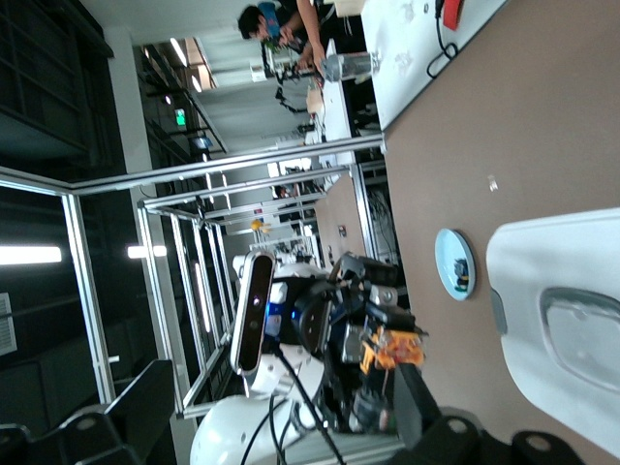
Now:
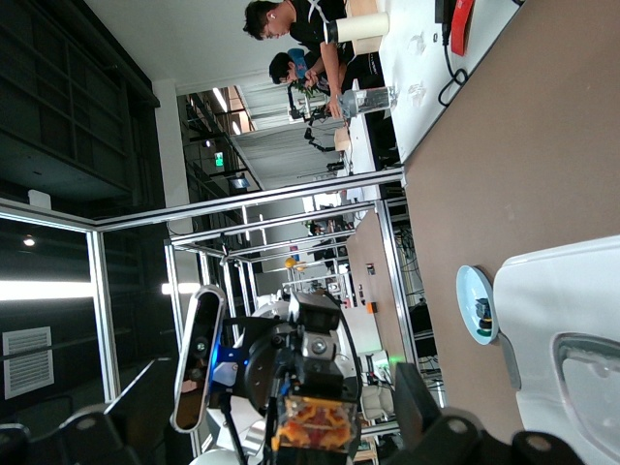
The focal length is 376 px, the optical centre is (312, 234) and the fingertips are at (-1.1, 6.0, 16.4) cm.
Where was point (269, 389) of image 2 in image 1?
[322, 335]
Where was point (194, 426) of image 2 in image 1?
[253, 368]
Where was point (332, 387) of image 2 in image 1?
[408, 324]
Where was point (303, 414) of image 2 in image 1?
[390, 344]
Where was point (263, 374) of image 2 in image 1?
[315, 323]
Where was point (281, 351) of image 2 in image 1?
[336, 302]
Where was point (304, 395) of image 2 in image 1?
[391, 330]
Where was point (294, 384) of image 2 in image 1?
[379, 323]
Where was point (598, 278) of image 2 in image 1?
[584, 243]
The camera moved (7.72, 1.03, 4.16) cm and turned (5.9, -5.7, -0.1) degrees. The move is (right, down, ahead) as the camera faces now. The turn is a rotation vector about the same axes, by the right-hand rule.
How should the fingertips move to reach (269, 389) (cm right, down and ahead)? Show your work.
Match in image 1: (322, 335)
Lens distortion: small
With the camera's turn undone = (322, 335) rotated by (-5.9, 5.7, 0.1) degrees = (360, 379)
Parallax in x = 360 - 269 = 91 px
Pixels from centre = 360 - 312 = 48 px
Depth = (focal length * move right - pixels from centre * move ahead) / parallax = (376 * 7.72 - 48 * 4.16) / 91 = (2902.72 - 199.68) / 91 = 2703.04 / 91 = 29.7 cm
Right of the camera ~ -3.4 cm
Down from the camera ~ 12.4 cm
Offset = (right, down, depth) - fingertips = (-3.4, 12.4, 29.7) - (-1.1, 6.0, 16.4) = (-2.3, 6.4, 13.3) cm
Between the fingers? no
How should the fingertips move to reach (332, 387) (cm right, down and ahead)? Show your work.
Match in image 1: (408, 324)
Lens distortion: small
With the camera's turn undone = (408, 324) rotated by (-5.9, 5.7, 0.1) degrees = (453, 370)
Parallax in x = 453 - 332 = 121 px
Pixels from centre = 453 - 312 = 141 px
Depth = (focal length * move right - pixels from centre * move ahead) / parallax = (376 * 7.72 - 141 * 4.16) / 121 = (2902.72 - 586.56) / 121 = 2316.16 / 121 = 19.1 cm
Right of the camera = (x - centre x) * depth / focal length = (332 - 312) * 19.1 / 376 = 1.0 cm
Down from the camera = (y - centre y) * depth / focal length = (387 - 234) * 19.1 / 376 = 7.8 cm
Offset = (right, down, depth) - fingertips = (1.0, 7.8, 19.1) - (-1.1, 6.0, 16.4) = (2.1, 1.8, 2.7) cm
Between the fingers? no
